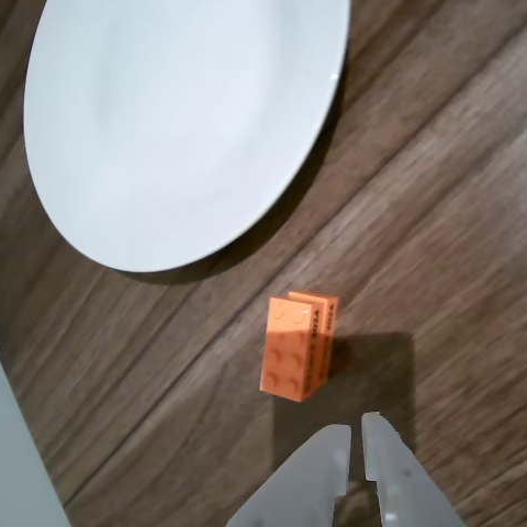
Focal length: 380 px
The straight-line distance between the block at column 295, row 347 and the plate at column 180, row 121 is five inches.
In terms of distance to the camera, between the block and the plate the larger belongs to the plate.
